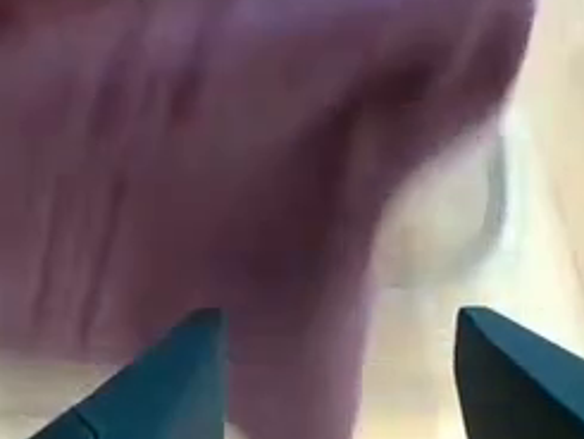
(1) What is the depth value of the surface at [139, 425] in mm?
Solution: 72 millimeters
(2) Compared with the surface at [539, 153], is the surface at [475, 366] closer to the camera? Return a boolean.
Solution: true
(3) Calculate the distance from the surface at [396, 289] to the surface at [580, 187]. Give it in mm.
Solution: 63 millimeters
(4) depth from camera for the surface at [575, 151]
Give it in mm.
Solution: 234 millimeters
